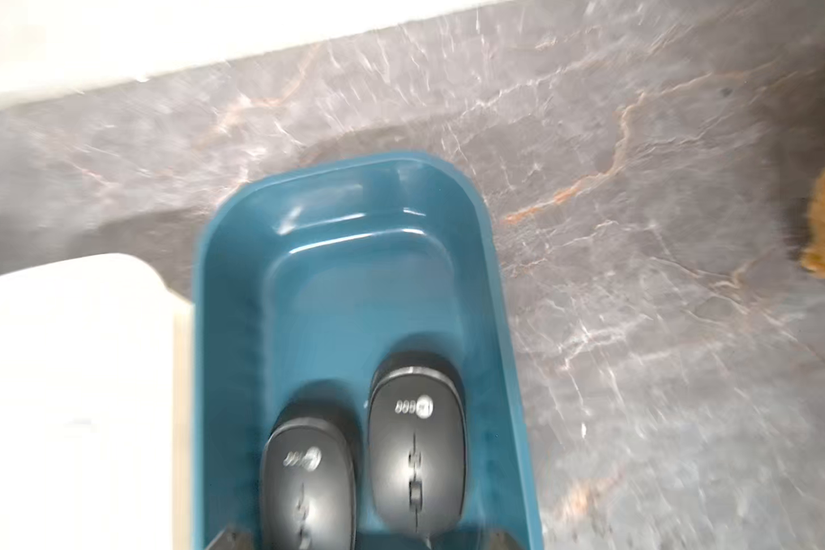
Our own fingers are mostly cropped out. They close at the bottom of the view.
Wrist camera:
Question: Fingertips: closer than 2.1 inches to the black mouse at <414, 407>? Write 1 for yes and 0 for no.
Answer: 0

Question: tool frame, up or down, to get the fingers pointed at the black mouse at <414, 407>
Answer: down

